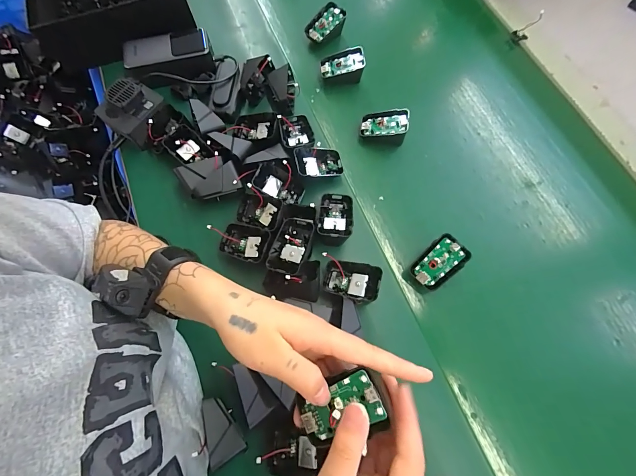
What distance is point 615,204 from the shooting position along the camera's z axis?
47.5cm

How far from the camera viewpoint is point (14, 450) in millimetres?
152

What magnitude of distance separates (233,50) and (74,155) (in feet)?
1.07

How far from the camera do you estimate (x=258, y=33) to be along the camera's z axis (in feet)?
1.76

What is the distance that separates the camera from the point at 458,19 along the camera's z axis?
2.235 feet

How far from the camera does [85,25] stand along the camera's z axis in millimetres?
452

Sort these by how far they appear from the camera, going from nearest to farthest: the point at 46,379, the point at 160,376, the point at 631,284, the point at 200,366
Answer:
the point at 46,379, the point at 160,376, the point at 200,366, the point at 631,284

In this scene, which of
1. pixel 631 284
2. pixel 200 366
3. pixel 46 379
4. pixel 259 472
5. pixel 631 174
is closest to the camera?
pixel 46 379

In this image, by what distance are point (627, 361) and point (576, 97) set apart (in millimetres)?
414

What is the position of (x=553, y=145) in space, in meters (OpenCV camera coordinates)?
(0.373, -0.149, 0.518)

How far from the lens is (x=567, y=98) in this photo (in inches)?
21.44

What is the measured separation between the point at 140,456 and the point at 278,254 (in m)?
0.23

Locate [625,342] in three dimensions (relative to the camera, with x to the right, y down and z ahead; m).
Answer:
(0.386, 0.131, 0.422)

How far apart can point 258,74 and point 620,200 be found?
22.22 inches

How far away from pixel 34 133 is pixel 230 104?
340mm

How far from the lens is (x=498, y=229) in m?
0.46

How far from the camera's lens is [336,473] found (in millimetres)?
203

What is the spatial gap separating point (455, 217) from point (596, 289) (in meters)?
0.20

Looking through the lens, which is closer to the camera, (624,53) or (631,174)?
(631,174)

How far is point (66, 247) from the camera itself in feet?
0.91

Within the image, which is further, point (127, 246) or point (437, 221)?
point (437, 221)

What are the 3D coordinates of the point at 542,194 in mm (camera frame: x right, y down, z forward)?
(329, -65, 480)

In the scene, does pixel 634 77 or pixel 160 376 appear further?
pixel 634 77
